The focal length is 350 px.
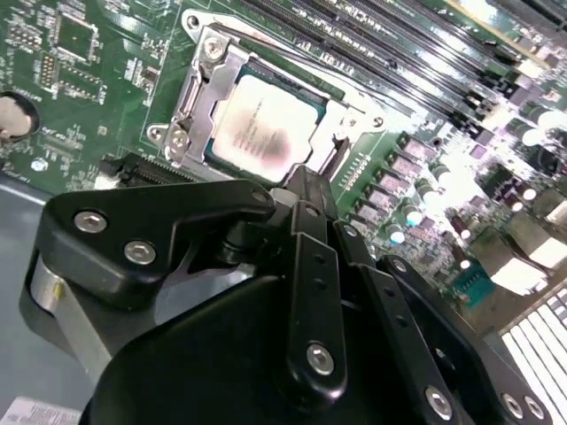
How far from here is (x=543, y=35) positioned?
145mm

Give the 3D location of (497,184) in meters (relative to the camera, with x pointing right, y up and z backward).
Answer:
(0.109, 0.013, -0.176)

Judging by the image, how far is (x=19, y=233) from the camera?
173mm

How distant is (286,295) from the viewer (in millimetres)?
78

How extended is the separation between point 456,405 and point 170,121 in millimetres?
159

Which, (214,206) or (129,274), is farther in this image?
(214,206)

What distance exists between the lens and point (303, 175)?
14.6cm

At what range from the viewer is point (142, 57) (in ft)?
0.516

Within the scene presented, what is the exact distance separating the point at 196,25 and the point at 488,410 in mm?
166

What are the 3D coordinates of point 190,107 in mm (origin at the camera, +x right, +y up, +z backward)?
(-42, 48, -162)

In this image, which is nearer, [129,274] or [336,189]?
[129,274]

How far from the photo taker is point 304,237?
9.7 centimetres

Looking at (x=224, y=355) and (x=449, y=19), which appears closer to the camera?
(x=224, y=355)

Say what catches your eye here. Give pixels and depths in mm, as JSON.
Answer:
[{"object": "motherboard socket", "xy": [190, 98], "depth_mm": 160}, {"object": "cpu", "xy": [256, 132], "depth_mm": 166}]

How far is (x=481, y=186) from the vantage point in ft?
0.605

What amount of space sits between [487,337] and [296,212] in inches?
6.20

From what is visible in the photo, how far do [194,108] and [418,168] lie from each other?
0.115 m

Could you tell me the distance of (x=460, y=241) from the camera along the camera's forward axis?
0.204m
